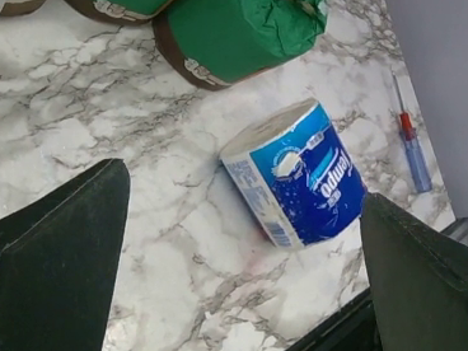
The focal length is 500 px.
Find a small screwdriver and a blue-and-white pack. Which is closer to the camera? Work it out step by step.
Small screwdriver: pixel (415, 154), depth ≈ 73.1 cm
Blue-and-white pack: pixel (293, 171), depth ≈ 43.7 cm
Depths: 43.7 < 73.1
Closer to the camera: blue-and-white pack
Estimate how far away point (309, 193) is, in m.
0.442
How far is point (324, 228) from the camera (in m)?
0.450
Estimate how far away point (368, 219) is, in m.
0.138
